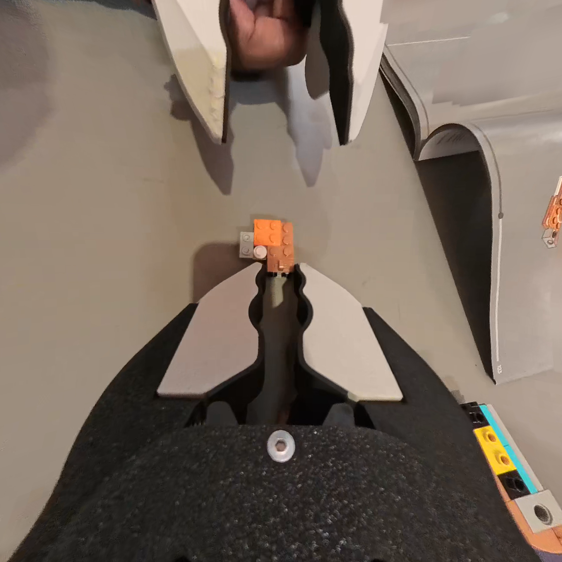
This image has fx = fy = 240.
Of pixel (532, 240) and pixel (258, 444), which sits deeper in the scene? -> Pixel (532, 240).
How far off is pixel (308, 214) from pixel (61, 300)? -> 0.157 m.
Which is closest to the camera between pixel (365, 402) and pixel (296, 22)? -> Pixel (365, 402).
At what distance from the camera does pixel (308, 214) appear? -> 0.159 m.
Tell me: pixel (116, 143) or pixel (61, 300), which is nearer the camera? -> Pixel (61, 300).
